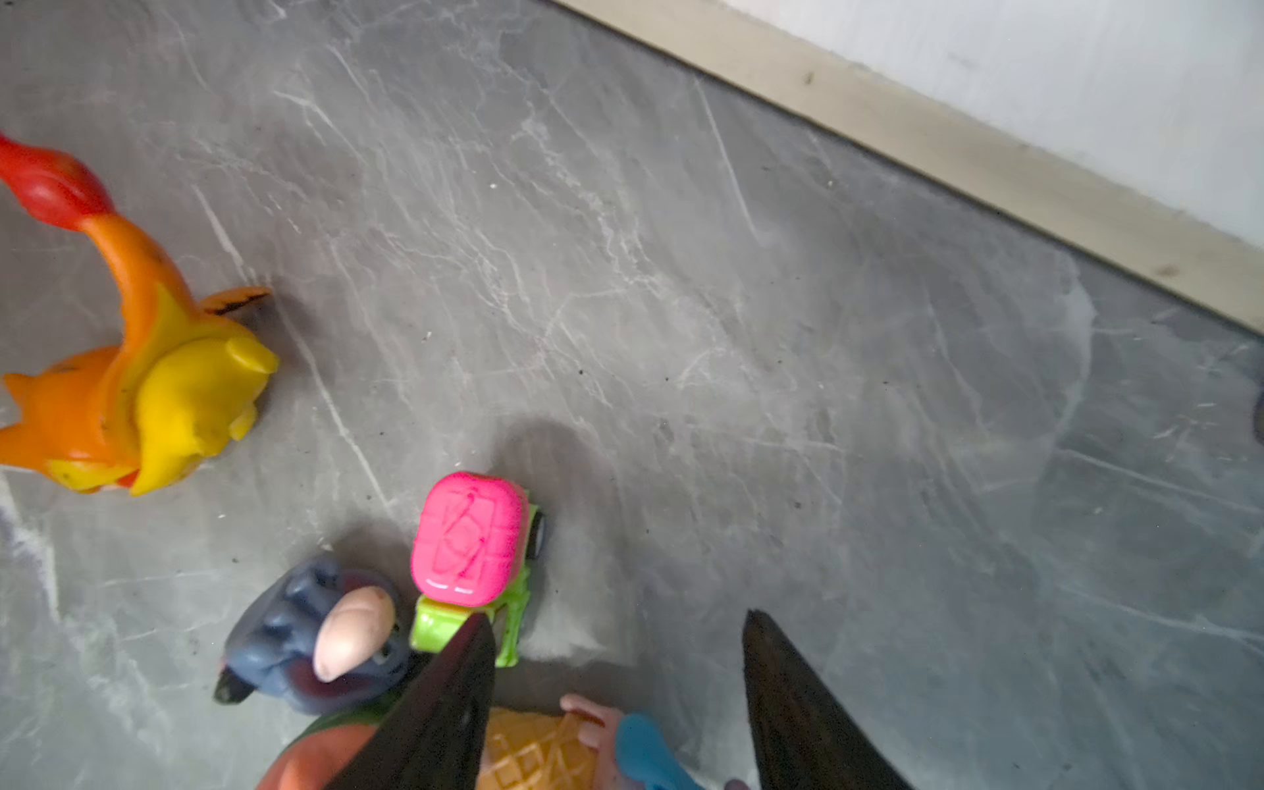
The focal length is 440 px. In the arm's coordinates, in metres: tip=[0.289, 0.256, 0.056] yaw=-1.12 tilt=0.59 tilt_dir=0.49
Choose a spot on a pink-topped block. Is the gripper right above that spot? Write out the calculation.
Pink-topped block: at (469, 542)
Where the gripper would land: (616, 575)
Error right in the image ~ -0.034 m
Error up in the image ~ 0.017 m
Image right, in the arm's axes = (cos(yaw), sin(yaw)) = (cos(-1.12), sin(-1.12)) = (0.436, -0.900)
Image up, in the arm's axes = (-sin(yaw), cos(yaw)) = (0.900, 0.436)
Move = error right * image right + error up * image up = -0.034 * (0.436, -0.900) + 0.017 * (0.900, 0.436) = (0.000, 0.038) m
Target = tip + move = (0.289, 0.256) + (0.000, 0.038) = (0.289, 0.294) m
Distance to move = sqrt(0.000**2 + 0.038**2) = 0.038 m
Lined up (within 0.02 m)? 0.038 >= 0.02, so no
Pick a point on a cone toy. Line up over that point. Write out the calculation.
Cone toy: at (539, 752)
Where the gripper would land: (616, 575)
Error right in the image ~ -0.018 m
Error up in the image ~ -0.033 m
Image right, in the arm's axes = (cos(yaw), sin(yaw)) = (cos(-1.12), sin(-1.12)) = (0.436, -0.900)
Image up, in the arm's axes = (-sin(yaw), cos(yaw)) = (0.900, 0.436)
Move = error right * image right + error up * image up = -0.018 * (0.436, -0.900) + (-0.033) * (0.900, 0.436) = (-0.038, 0.002) m
Target = tip + move = (0.289, 0.256) + (-0.038, 0.002) = (0.251, 0.258) m
Distance to move = sqrt((-0.038)**2 + 0.002**2) = 0.038 m
Lined up to begin with (within 0.02 m)? 0.038 >= 0.02, so no
